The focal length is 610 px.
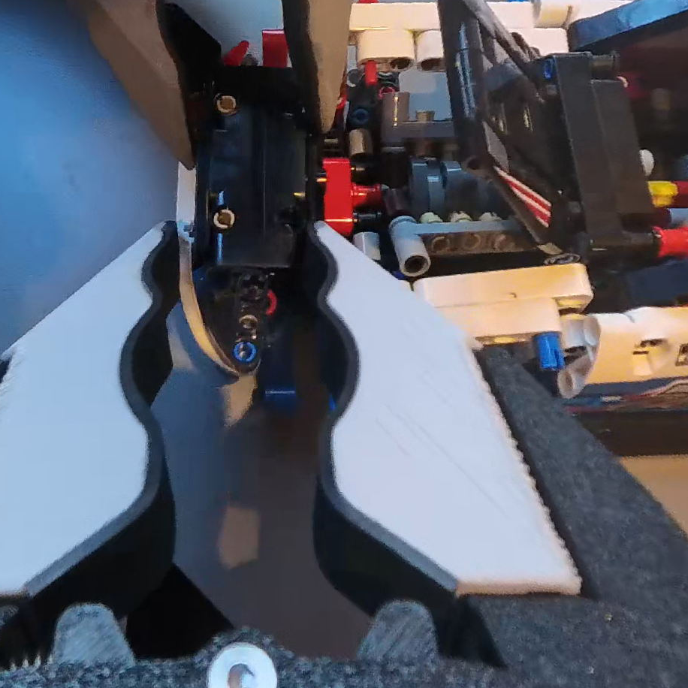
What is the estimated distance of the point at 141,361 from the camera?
94 mm

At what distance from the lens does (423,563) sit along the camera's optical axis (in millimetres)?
70

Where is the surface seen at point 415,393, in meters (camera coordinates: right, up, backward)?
(0.009, -0.007, -0.092)

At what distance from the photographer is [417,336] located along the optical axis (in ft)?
0.34

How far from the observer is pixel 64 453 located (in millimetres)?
74

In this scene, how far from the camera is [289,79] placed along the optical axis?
153mm

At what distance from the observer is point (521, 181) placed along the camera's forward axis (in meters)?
0.13

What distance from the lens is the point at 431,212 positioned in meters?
0.16

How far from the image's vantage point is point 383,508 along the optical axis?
7.5 cm

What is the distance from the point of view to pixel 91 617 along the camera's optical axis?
0.191 ft
